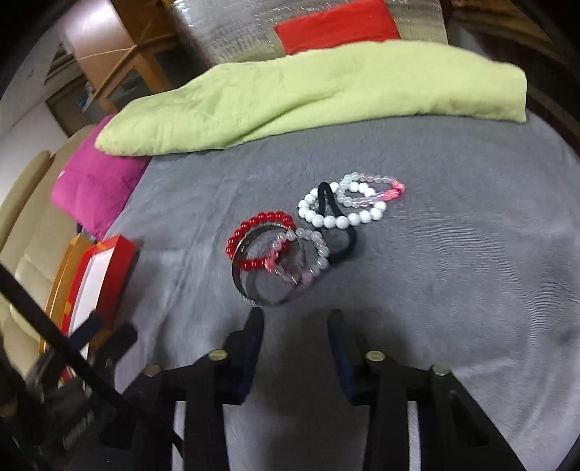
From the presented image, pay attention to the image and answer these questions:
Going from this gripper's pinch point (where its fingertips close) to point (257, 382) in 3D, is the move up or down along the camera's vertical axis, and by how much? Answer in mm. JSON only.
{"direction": "down", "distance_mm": 49}

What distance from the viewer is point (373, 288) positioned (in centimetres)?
14.1

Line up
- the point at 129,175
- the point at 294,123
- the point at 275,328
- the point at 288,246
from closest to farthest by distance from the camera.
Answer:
1. the point at 275,328
2. the point at 288,246
3. the point at 294,123
4. the point at 129,175

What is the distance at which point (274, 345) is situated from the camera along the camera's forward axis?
0.467ft

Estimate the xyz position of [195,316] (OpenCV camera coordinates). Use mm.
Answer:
(-87, 54, 179)

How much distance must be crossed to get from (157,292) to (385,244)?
23.5cm

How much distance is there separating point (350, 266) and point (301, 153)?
17.2 centimetres

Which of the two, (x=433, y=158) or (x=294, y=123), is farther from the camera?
(x=294, y=123)

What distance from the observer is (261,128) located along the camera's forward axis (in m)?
0.31

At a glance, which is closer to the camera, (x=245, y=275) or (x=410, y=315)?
(x=410, y=315)

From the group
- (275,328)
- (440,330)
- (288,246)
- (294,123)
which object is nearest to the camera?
(440,330)

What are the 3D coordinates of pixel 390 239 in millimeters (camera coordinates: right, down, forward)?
(72, -12, 155)

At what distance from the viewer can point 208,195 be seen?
27.7 centimetres

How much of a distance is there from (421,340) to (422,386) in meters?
0.06

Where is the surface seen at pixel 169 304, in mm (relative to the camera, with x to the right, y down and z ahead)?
(-127, 50, 199)

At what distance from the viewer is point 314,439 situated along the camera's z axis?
0.10 metres

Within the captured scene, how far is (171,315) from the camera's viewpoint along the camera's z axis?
19.0 cm

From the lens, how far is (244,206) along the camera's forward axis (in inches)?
9.24

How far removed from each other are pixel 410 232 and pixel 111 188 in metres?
0.59

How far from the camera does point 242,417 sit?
0.393 feet

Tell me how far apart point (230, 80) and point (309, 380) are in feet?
1.64

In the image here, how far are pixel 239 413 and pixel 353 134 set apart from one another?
0.31 meters

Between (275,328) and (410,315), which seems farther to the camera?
(275,328)

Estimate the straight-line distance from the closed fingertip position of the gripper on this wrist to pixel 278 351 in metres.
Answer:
0.03

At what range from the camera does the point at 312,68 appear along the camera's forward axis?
10.52 inches

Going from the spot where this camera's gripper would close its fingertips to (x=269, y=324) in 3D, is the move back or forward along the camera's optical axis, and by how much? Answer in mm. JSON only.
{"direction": "forward", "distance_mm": 23}

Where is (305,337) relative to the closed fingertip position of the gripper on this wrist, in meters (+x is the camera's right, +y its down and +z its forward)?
(0.007, 0.017, 0.009)
